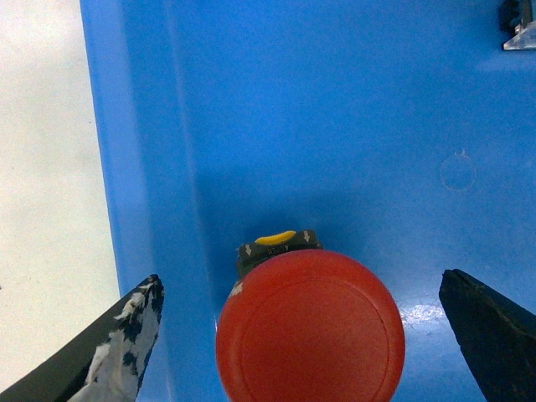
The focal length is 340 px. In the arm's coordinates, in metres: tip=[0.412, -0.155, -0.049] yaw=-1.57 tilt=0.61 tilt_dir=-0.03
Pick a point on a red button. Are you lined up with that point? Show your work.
Red button: at (310, 327)
Going straight down, the gripper lands at: (306, 287)
Error right in the picture: about -0.001 m
Error up in the picture: about -0.005 m
Picture right, in the arm's axes = (cos(yaw), sin(yaw)) = (cos(-1.57), sin(-1.57)) = (0.001, -1.000)
Picture up, in the arm's axes = (-sin(yaw), cos(yaw)) = (1.000, 0.001)
Move = error right * picture right + error up * picture up = -0.001 * (0.001, -1.000) + (-0.005) * (1.000, 0.001) = (-0.005, 0.001) m
Target = tip + move = (0.412, -0.155) + (-0.005, 0.001) = (0.407, -0.154) m
Distance to move = sqrt((-0.005)^2 + 0.001^2) = 0.005 m
Lined up (within 0.02 m)? 0.005 < 0.02, so yes
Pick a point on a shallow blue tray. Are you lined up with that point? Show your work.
Shallow blue tray: at (335, 126)
Going straight down, the gripper lands at: (306, 287)
Error right in the picture: about 0.018 m
Error up in the picture: about 0.061 m
Picture right, in the arm's axes = (cos(yaw), sin(yaw)) = (cos(-1.57), sin(-1.57)) = (0.001, -1.000)
Picture up, in the arm's axes = (-sin(yaw), cos(yaw)) = (1.000, 0.001)
Move = error right * picture right + error up * picture up = 0.018 * (0.001, -1.000) + 0.061 * (1.000, 0.001) = (0.061, -0.018) m
Target = tip + move = (0.412, -0.155) + (0.061, -0.018) = (0.473, -0.173) m
Distance to move = sqrt(0.061^2 + (-0.018)^2) = 0.064 m
Lined up (within 0.02 m)? 0.064 >= 0.02, so no
